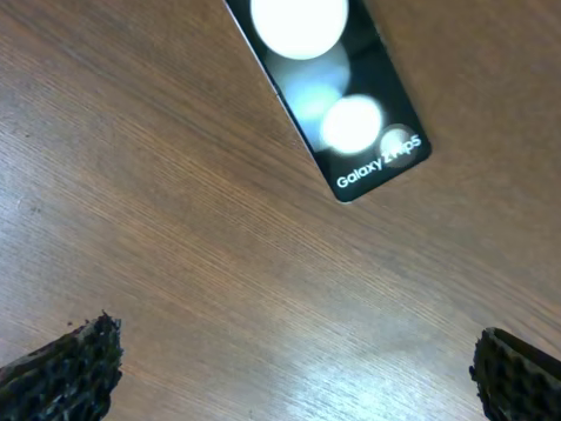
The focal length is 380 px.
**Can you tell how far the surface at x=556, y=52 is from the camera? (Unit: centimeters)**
Close to 23.3 cm.

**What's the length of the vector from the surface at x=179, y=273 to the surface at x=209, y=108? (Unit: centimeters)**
Looks like 11.4 cm.

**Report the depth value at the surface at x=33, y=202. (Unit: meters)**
0.258 m or so.

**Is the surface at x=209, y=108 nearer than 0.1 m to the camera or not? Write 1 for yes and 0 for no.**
0

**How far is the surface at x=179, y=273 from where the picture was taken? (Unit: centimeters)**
27.0 cm, roughly.

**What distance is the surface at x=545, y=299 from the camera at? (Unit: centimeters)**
Around 27.6 cm.

